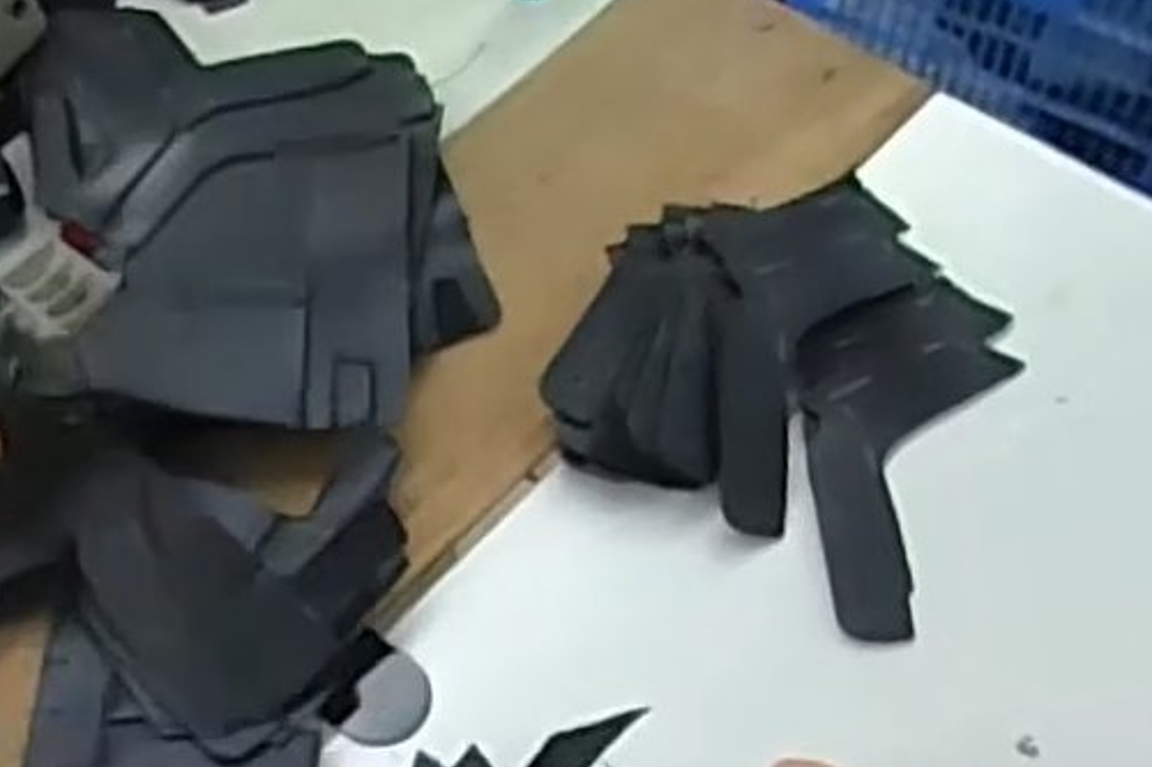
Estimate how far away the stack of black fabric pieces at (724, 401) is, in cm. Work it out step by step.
Endpoints: (540, 385), (912, 620)
Actual size: about 18.4 cm
Size in pixels = sqrt((912 - 540)^2 + (620 - 385)^2) = 440 px
Focal length: about 1520 px
Depth = focal length * actual size / size in pixels = 1520 * 18.4 / 440 = 63.6 cm
